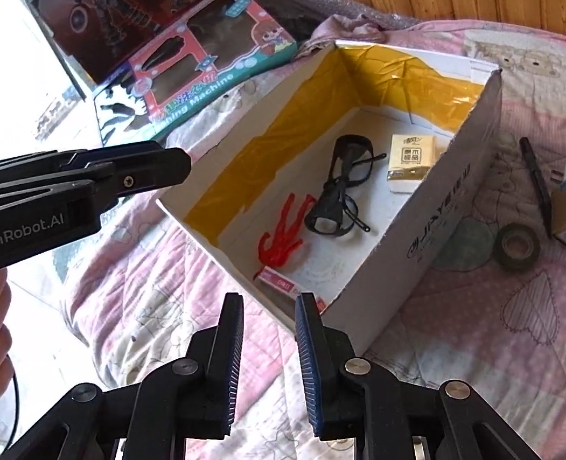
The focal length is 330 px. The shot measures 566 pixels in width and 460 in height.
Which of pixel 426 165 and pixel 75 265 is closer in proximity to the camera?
pixel 426 165

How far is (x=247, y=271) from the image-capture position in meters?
0.366

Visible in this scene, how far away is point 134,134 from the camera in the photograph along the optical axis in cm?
60.7

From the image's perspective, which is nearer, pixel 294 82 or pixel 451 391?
pixel 451 391

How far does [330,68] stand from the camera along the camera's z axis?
398 millimetres

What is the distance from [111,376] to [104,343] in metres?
0.054

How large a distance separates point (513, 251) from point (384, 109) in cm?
25.9

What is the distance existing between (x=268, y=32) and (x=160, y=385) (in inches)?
25.77

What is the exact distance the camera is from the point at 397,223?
0.660 feet

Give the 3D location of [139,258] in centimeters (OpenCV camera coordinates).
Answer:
(-21.5, 4.4, 46.8)

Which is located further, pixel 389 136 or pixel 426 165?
pixel 389 136

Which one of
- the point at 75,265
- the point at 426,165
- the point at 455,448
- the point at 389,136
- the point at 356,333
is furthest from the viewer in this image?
the point at 75,265

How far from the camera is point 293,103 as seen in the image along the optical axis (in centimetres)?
39.1

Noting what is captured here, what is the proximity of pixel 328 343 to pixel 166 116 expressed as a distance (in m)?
0.610

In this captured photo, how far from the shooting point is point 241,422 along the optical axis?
0.278 metres

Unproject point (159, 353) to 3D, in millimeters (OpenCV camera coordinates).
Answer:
(-143, 147, 355)

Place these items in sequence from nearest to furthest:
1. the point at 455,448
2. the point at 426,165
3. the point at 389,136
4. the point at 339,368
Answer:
1. the point at 455,448
2. the point at 339,368
3. the point at 426,165
4. the point at 389,136

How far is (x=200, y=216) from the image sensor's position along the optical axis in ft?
1.207

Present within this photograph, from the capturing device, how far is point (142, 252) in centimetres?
47.5

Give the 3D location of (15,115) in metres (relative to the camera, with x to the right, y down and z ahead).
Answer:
(-3.454, -1.467, 3.103)

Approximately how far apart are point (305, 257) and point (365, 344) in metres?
0.123

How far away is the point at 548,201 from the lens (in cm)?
26.5

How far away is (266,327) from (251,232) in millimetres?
119
